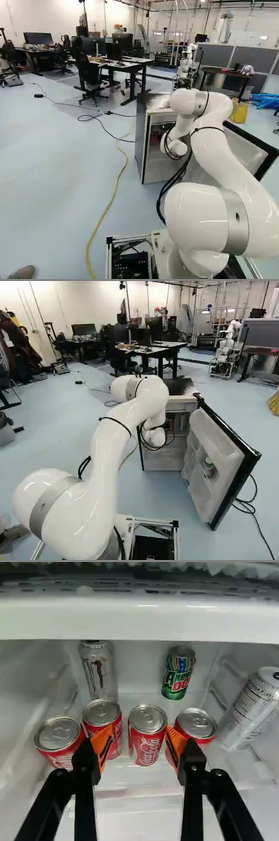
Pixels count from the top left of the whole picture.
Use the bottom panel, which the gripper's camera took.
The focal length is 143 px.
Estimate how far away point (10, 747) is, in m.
0.177
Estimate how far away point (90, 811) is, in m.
0.090
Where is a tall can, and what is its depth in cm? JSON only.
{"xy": [258, 710], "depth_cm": 20.2}
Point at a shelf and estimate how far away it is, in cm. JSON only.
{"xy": [136, 782], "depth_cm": 23.9}
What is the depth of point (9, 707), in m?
0.176
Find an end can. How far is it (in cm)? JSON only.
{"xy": [59, 744], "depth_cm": 17.0}
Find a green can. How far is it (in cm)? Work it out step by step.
Pixel: (179, 674)
Opposite edges: (173, 699), (183, 647)
Size in pixels = √((183 − 173)² + (699 − 647)²) = 53 px
Actual size ≈ 12.5 cm
Distance from the camera = focal length × actual size ÷ size in pixels = 143 × 12.5 ÷ 53 = 33.7 cm
